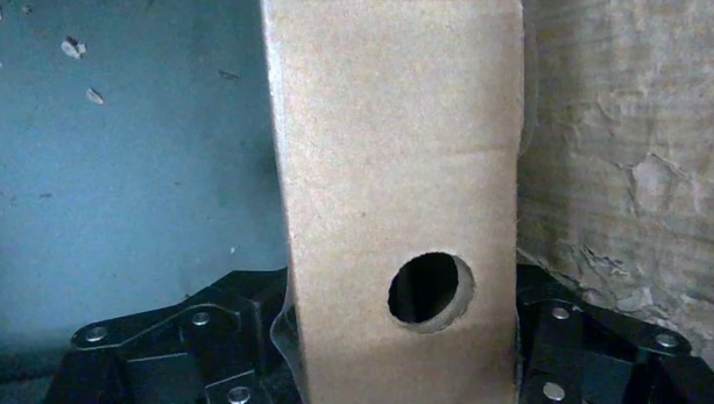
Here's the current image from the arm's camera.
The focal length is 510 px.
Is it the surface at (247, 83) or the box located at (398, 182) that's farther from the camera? The surface at (247, 83).
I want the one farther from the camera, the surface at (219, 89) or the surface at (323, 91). The surface at (219, 89).
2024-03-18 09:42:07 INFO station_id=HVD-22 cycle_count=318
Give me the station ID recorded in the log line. The station ID is HVD-22.
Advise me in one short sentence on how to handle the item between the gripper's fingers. Grip it gently by its sides so it doesn't get crushed.
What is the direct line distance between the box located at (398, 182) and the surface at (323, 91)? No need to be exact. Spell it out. One inch.
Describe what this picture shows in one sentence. A black two-fingered gripper is around a brown cardboard piece with a round hole, with a blue-grey surface to the left and worn, wrinkled brown material to the right.
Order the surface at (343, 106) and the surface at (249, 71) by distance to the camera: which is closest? The surface at (343, 106).
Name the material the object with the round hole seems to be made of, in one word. Cardboard
